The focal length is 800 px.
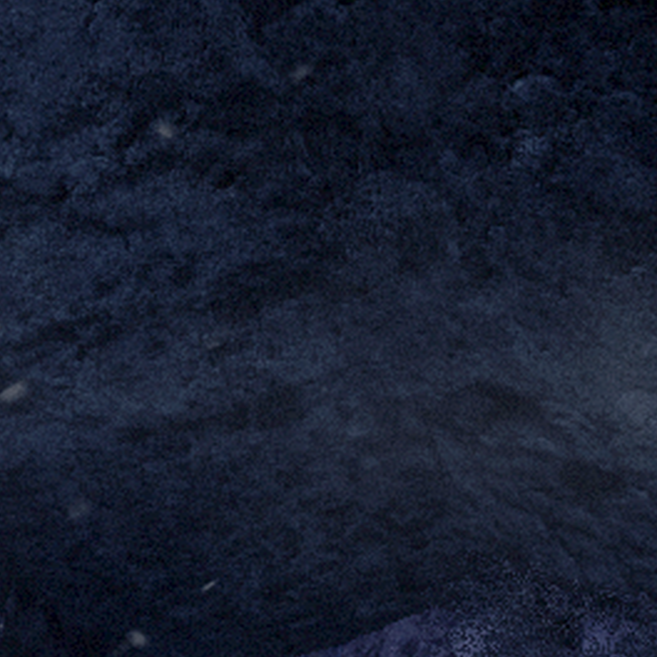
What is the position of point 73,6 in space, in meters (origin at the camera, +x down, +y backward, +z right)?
(-0.98, -2.59, -0.76)

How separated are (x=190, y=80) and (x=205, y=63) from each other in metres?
0.08

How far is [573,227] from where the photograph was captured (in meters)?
2.10

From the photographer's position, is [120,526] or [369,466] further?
[120,526]

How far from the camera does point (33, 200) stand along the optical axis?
9.48ft

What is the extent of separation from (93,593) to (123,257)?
1.71 m

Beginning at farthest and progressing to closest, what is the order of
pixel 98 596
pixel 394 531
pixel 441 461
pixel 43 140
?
pixel 98 596 > pixel 394 531 > pixel 441 461 > pixel 43 140

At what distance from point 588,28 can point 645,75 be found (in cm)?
17

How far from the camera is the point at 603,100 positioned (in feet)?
6.05

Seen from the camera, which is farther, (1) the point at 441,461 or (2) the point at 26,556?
(2) the point at 26,556

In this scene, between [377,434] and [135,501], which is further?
[135,501]

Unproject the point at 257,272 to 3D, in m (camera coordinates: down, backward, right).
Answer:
(-0.20, -2.94, -0.24)

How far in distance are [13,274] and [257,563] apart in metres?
1.60

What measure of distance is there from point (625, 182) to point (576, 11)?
420 mm

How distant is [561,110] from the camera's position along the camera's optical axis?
6.33 feet

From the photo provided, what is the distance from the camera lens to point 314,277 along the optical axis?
9.63 ft

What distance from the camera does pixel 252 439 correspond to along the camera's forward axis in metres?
3.29

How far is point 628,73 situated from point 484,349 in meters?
1.06

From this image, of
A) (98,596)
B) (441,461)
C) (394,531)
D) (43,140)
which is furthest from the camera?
(98,596)

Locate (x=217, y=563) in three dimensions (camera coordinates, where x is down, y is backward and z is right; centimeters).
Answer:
(107, -362, -48)

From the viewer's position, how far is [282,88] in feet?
8.24

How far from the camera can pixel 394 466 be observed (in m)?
3.30

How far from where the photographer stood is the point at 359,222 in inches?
104
